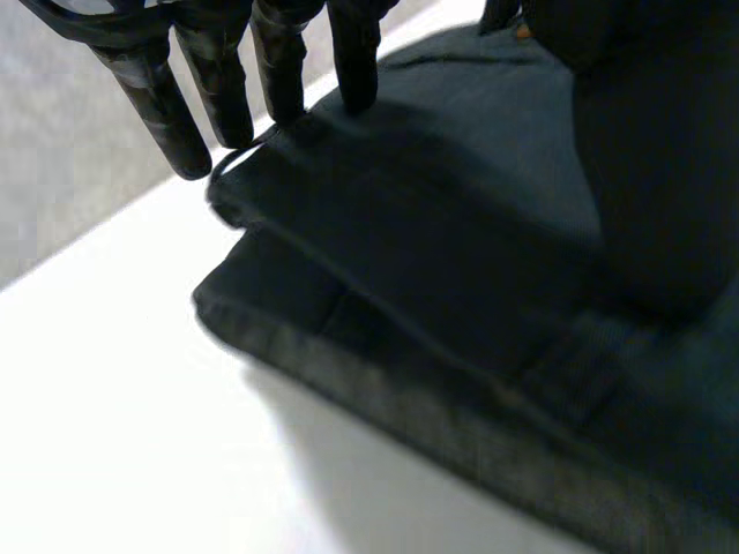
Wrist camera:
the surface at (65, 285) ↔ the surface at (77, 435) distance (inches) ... 9.5
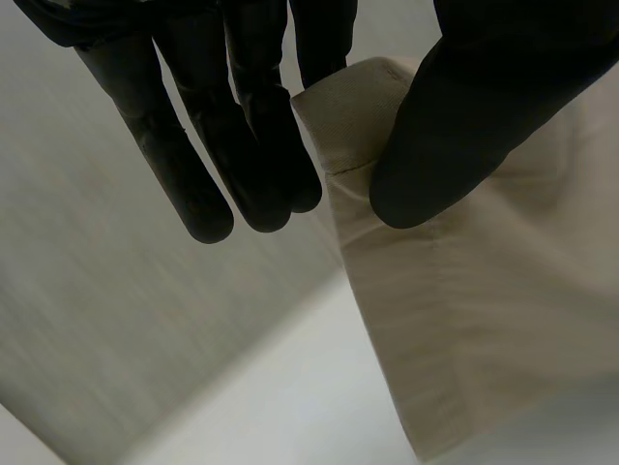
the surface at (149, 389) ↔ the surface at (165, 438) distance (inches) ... 3.4
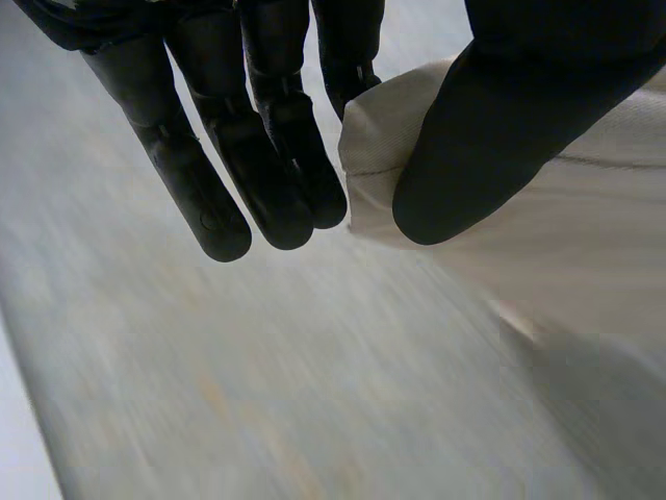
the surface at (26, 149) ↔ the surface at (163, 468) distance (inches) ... 24.9
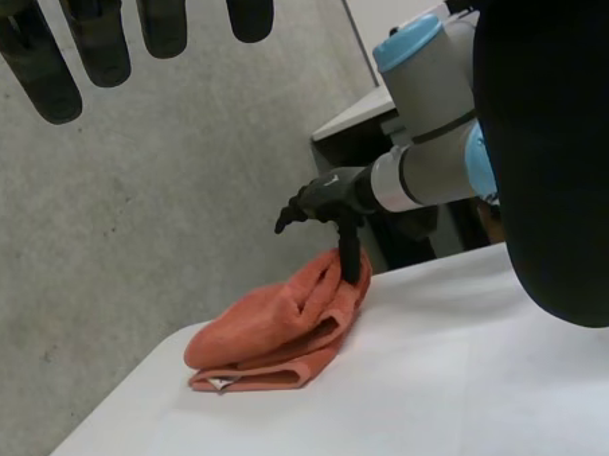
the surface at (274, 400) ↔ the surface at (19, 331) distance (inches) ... 14.8
